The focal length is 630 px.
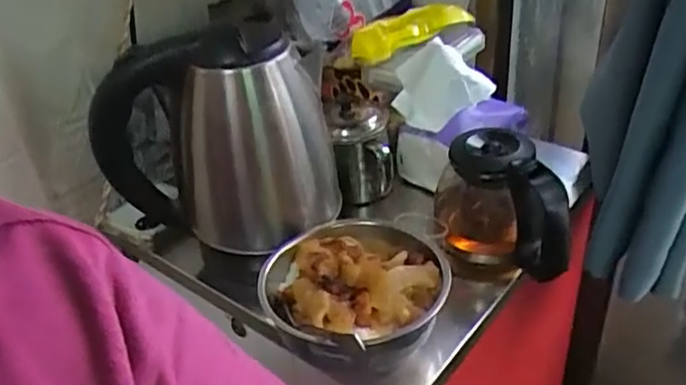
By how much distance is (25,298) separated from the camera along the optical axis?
18.3 cm

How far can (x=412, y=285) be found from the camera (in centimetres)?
52.8

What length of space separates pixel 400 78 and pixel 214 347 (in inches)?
21.87

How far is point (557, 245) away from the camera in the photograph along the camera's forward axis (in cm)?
55.4

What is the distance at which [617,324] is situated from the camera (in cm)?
129.8

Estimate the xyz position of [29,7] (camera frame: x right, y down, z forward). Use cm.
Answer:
(-31.7, -18.7, 63.4)

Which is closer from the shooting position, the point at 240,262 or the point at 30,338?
the point at 30,338

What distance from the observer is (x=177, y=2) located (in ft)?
2.48

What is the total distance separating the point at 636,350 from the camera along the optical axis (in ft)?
4.32

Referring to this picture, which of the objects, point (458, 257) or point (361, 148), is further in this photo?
point (361, 148)

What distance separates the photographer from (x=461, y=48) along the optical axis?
77.6 cm

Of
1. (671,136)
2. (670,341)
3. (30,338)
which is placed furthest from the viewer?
(670,341)

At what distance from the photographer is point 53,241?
0.20 metres

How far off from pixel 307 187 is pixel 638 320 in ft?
3.07

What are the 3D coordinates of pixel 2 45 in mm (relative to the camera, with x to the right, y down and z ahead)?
(-355, -153, 653)

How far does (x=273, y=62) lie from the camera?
585mm

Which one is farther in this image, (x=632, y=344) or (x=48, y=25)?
(x=632, y=344)

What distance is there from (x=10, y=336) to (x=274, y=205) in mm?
443

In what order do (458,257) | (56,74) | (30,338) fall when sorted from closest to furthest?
1. (30,338)
2. (458,257)
3. (56,74)

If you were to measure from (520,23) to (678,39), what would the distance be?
0.32 m

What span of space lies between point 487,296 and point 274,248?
0.704 ft

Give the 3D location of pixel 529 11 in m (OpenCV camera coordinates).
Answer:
(0.230, -0.222, 0.778)

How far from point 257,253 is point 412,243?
6.08 inches
